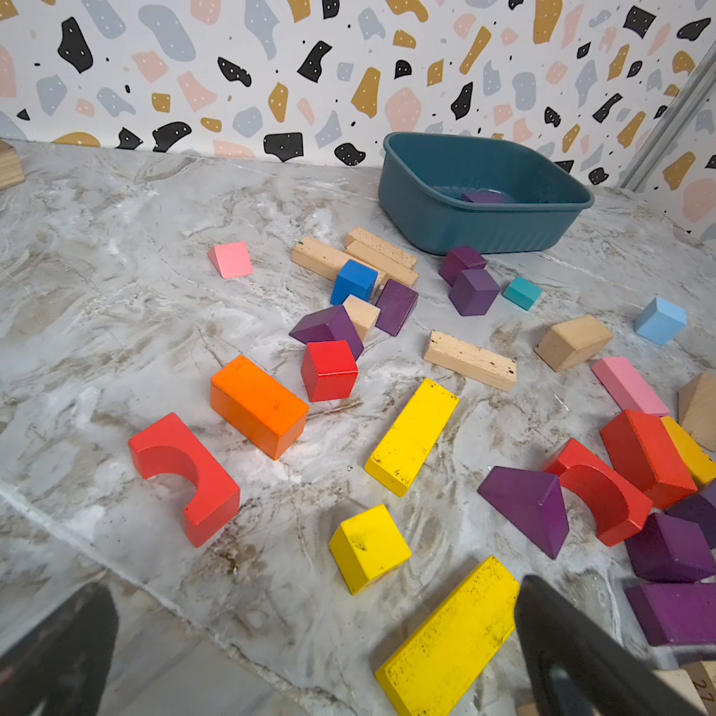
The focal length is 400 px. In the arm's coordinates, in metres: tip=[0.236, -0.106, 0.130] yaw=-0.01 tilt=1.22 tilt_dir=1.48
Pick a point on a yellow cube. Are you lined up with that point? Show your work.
Yellow cube: at (367, 543)
Spot straight below the gripper: (264, 676)
Gap right in the image ≈ 0.044 m
Gap up in the image ≈ 0.047 m
Image right, in the arm's axes = (cos(yaw), sin(yaw)) = (cos(-0.01), sin(-0.01)) = (1.000, -0.010)
Image up, in the arm's axes = (-sin(yaw), cos(yaw)) = (0.010, 1.000)
Move = gap right * image right + gap up * image up = 0.044 * (1.000, -0.010) + 0.047 * (0.010, 1.000) = (0.044, 0.047) m
New position = tip + move = (0.236, -0.106) + (0.044, 0.047) = (0.280, -0.059) m
Distance to move = sqrt(0.044^2 + 0.047^2) = 0.064 m
Lined up (within 0.02 m)? 0.064 >= 0.02, so no
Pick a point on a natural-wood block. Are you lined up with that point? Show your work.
Natural-wood block: at (479, 364)
Spot straight below the gripper: (264, 676)
Gap right in the image ≈ 0.155 m
Gap up in the image ≈ 0.193 m
Image right, in the arm's axes = (cos(yaw), sin(yaw)) = (cos(-0.01), sin(-0.01)) = (1.000, -0.010)
Image up, in the arm's axes = (-sin(yaw), cos(yaw)) = (0.010, 1.000)
Move = gap right * image right + gap up * image up = 0.155 * (1.000, -0.010) + 0.193 * (0.010, 1.000) = (0.157, 0.191) m
New position = tip + move = (0.236, -0.106) + (0.157, 0.191) = (0.393, 0.085) m
Distance to move = sqrt(0.157^2 + 0.191^2) = 0.247 m
Lined up (within 0.02 m)? 0.247 >= 0.02, so no
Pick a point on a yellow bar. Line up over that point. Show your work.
Yellow bar: at (435, 664)
Spot straight below the gripper: (264, 676)
Gap right in the image ≈ 0.076 m
Gap up in the image ≈ 0.004 m
Image right, in the arm's axes = (cos(yaw), sin(yaw)) = (cos(-0.01), sin(-0.01)) = (1.000, -0.010)
Image up, in the arm's axes = (-sin(yaw), cos(yaw)) = (0.010, 1.000)
Move = gap right * image right + gap up * image up = 0.076 * (1.000, -0.010) + 0.004 * (0.010, 1.000) = (0.076, 0.003) m
New position = tip + move = (0.236, -0.106) + (0.076, 0.003) = (0.312, -0.103) m
Distance to move = sqrt(0.076^2 + 0.003^2) = 0.076 m
Lined up before moving (within 0.02 m)? 0.076 >= 0.02, so no
